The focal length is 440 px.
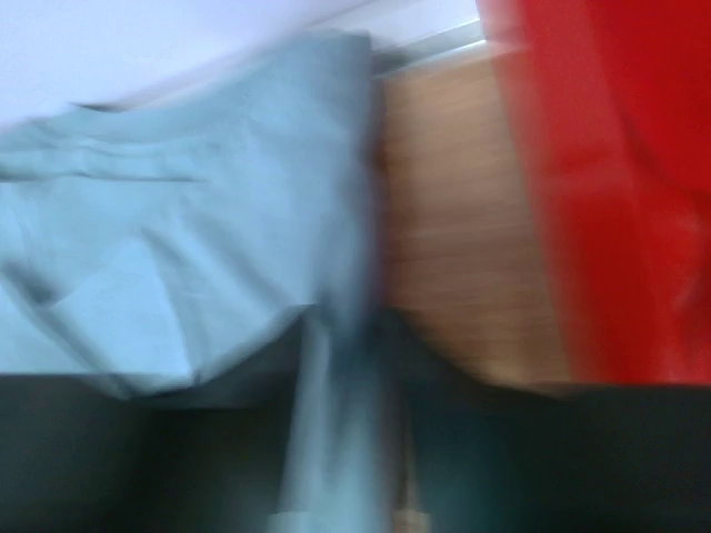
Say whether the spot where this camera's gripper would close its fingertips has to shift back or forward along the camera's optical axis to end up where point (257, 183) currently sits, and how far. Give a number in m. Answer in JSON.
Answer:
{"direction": "forward", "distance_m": 0.031}

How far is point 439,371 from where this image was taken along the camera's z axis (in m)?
0.089

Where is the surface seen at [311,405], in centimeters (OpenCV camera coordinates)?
(-1.6, 4.9, 15.1)

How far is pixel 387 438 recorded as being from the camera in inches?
5.82

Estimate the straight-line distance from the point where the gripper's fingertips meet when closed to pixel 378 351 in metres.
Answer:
0.016

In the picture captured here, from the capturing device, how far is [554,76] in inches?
5.40

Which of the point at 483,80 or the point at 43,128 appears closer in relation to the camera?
the point at 483,80

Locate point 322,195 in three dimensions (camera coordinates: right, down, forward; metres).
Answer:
(-0.013, -0.027, 0.166)

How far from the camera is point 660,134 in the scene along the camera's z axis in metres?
0.130

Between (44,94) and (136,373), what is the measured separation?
166 millimetres

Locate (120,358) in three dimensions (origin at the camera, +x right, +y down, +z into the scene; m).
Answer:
(-0.113, 0.044, 0.205)

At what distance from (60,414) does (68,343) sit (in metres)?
0.225

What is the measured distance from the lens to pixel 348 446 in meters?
0.151

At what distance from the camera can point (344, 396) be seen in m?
0.151

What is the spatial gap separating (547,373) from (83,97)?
25.5cm

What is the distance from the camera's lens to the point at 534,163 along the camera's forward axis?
137 millimetres

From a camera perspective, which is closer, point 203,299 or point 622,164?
point 622,164

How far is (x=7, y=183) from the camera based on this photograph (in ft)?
0.787

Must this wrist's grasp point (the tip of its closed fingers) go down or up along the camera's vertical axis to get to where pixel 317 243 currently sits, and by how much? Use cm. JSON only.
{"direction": "up", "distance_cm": 2.6}

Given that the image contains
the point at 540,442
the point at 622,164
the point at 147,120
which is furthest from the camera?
the point at 147,120

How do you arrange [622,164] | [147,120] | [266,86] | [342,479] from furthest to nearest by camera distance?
[147,120] → [266,86] → [342,479] → [622,164]

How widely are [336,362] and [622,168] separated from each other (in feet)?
0.364

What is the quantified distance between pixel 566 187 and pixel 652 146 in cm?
2.8

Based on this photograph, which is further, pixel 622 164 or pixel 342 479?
pixel 342 479

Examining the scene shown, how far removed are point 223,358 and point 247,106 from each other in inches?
4.24

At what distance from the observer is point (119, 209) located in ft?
0.694

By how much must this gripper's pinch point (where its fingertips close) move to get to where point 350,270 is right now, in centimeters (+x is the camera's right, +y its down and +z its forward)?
(0.0, -1.6, 0.8)
